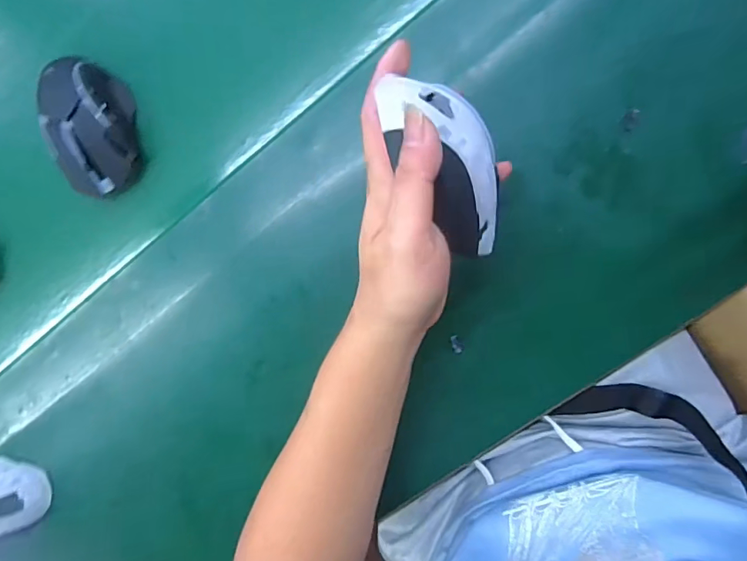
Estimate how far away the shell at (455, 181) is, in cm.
27.0
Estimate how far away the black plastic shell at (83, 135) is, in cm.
38.0
